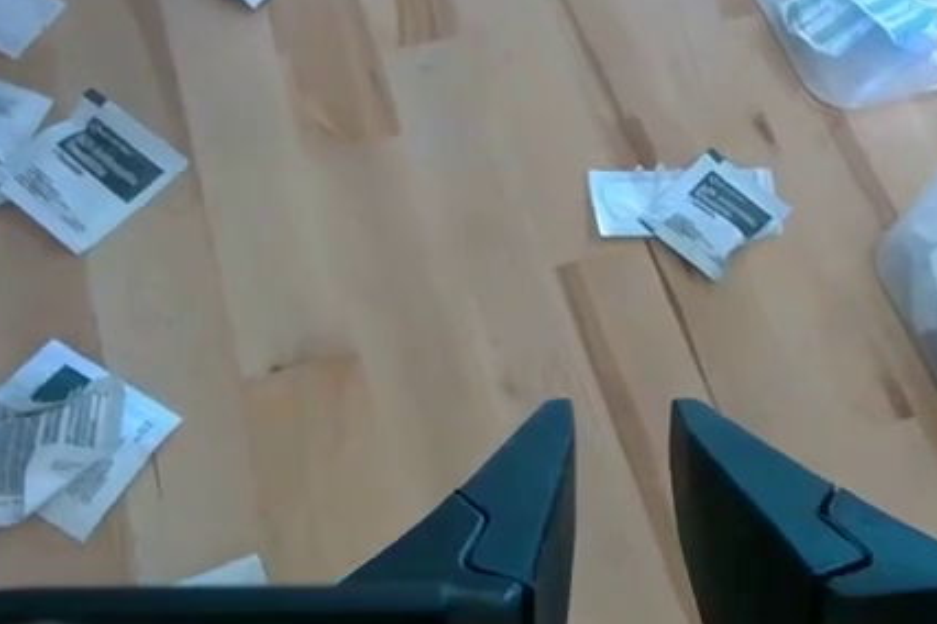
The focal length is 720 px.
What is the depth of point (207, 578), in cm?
24.3
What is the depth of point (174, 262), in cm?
28.2
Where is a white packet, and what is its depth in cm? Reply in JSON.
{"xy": [86, 174], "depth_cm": 28.6}
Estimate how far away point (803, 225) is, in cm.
34.0
